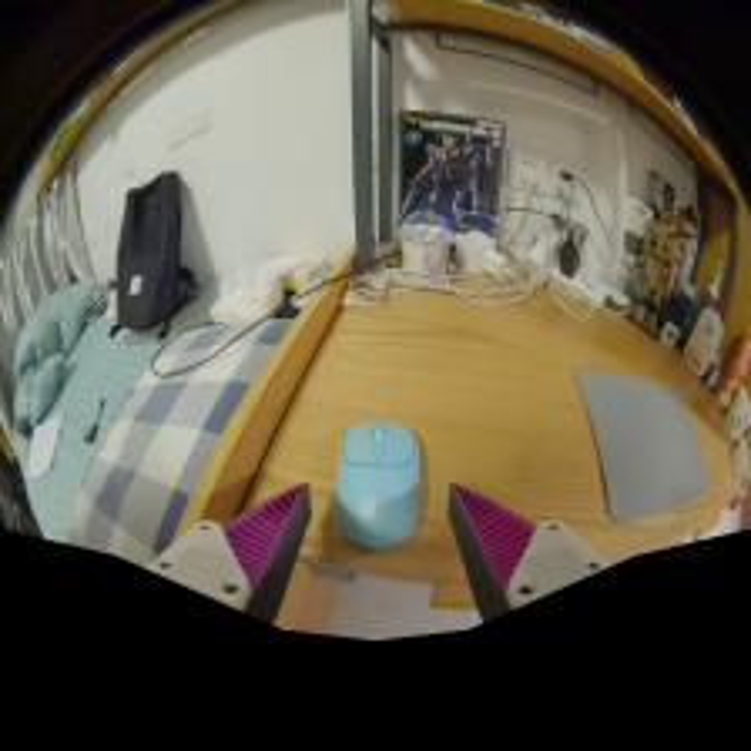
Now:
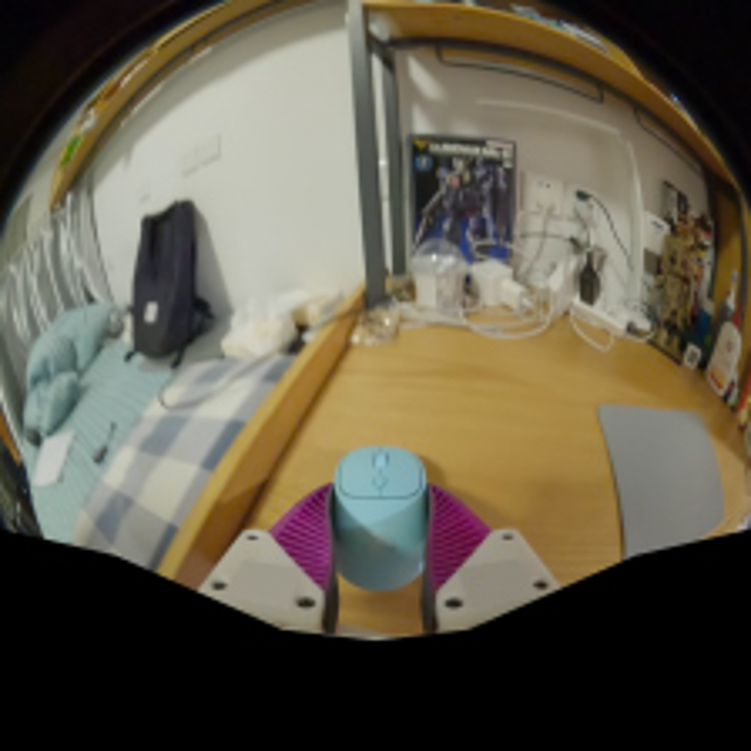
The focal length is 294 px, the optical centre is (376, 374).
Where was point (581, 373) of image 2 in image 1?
[560, 339]
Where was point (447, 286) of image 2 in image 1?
[434, 254]
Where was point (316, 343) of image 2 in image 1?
[312, 305]
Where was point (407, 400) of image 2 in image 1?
[399, 358]
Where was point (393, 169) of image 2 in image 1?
[384, 142]
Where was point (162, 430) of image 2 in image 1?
[158, 399]
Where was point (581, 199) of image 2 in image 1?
[565, 179]
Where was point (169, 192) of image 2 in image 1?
[155, 165]
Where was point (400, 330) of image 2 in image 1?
[390, 293]
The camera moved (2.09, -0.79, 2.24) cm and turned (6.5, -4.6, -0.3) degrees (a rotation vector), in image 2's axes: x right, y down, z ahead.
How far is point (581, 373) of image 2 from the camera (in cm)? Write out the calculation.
In image 1: (560, 339)
Lens distortion: too large to triangulate
Estimated depth ≈ 32.2 cm
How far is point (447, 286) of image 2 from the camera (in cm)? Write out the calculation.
In image 1: (434, 254)
Lens distortion: too large to triangulate
Estimated depth ≈ 41.9 cm
